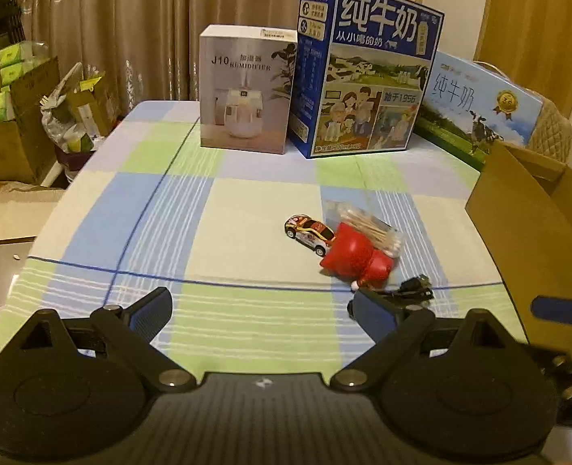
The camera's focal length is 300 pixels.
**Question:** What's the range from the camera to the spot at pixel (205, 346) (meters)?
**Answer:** about 0.235 meters

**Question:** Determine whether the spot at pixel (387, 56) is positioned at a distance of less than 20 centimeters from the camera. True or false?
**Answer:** false

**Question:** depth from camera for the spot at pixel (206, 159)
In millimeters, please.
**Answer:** about 433 millimeters

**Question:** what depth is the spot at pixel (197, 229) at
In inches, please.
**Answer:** about 13.0 inches

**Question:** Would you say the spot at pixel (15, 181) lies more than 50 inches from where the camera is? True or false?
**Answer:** false

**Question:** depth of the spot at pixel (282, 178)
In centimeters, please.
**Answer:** about 42.1 centimeters

